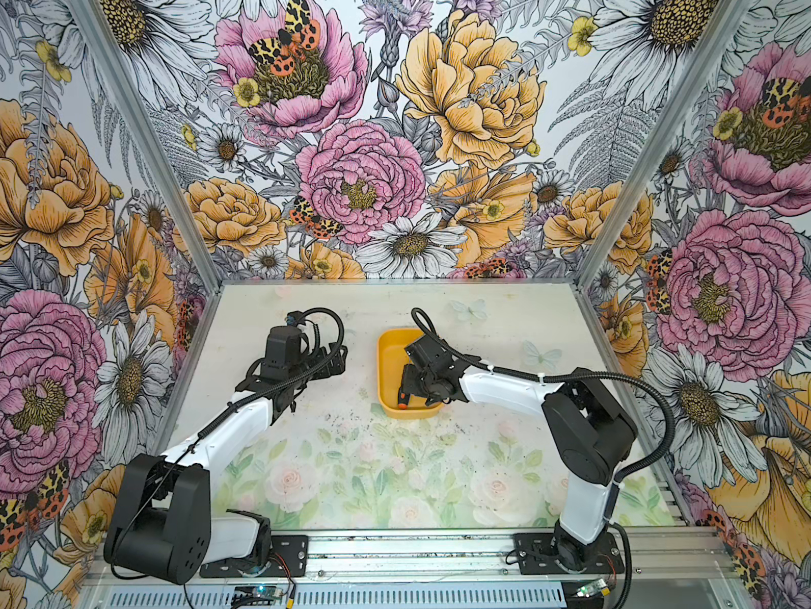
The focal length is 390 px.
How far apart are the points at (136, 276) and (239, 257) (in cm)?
35.3
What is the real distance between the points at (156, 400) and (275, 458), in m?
0.350
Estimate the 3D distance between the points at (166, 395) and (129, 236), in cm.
41.0
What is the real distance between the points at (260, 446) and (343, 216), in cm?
64.2
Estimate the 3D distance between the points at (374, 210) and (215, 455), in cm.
78.5
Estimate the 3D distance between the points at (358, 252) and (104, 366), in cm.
70.1
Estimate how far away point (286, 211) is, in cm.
108.2
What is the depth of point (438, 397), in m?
0.868
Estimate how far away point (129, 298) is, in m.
0.862
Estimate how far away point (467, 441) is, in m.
0.909
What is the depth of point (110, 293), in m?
0.805
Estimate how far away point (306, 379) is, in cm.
76.2
